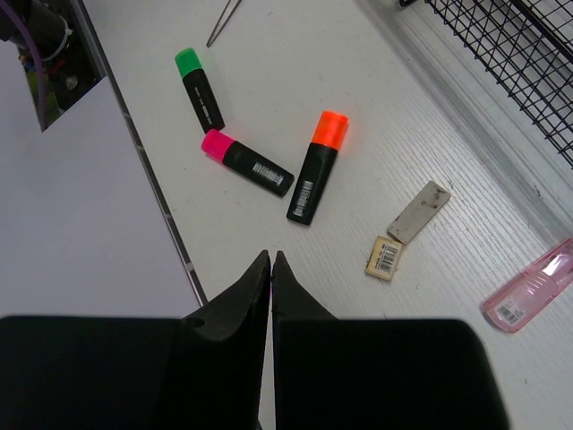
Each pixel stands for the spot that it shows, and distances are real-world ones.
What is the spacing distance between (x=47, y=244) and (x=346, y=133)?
1.286ft

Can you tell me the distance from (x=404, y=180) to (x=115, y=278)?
325 millimetres

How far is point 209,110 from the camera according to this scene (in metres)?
0.371

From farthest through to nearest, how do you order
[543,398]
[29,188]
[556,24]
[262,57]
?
1. [29,188]
2. [262,57]
3. [556,24]
4. [543,398]

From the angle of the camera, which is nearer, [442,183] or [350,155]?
[442,183]

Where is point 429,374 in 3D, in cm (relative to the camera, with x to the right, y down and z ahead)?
(1.2, 1.4, 3.0)

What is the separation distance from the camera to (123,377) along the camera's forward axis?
0.030 meters

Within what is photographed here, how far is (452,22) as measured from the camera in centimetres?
31.0

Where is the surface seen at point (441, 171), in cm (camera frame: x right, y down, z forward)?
(13.0, -4.1, 29.3)

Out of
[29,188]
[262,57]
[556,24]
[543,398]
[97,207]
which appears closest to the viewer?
[543,398]

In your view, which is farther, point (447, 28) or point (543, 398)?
point (447, 28)

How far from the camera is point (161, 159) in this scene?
0.399 metres

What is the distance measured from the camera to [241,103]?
0.373 meters

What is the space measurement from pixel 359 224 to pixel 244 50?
0.757ft

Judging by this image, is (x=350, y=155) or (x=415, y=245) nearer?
(x=415, y=245)

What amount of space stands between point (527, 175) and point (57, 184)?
51.8 centimetres

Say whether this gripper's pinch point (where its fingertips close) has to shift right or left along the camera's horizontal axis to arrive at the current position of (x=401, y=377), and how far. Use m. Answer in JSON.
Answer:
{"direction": "right", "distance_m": 0.016}

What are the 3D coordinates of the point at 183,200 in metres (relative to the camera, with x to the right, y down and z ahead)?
(-0.111, -0.022, 0.379)

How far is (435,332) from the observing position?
33mm

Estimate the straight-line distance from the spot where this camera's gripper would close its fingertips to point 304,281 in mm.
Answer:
175

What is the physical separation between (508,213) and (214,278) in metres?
0.266

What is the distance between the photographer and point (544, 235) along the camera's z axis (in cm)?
26.1

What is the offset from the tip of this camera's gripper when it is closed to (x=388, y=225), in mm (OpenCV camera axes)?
(93, -12, 152)

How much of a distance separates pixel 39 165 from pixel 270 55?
1.139 feet

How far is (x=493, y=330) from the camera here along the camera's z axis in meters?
0.262

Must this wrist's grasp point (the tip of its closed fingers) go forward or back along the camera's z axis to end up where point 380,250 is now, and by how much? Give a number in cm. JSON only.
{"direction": "forward", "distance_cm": 13.9}

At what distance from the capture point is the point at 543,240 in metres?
0.261
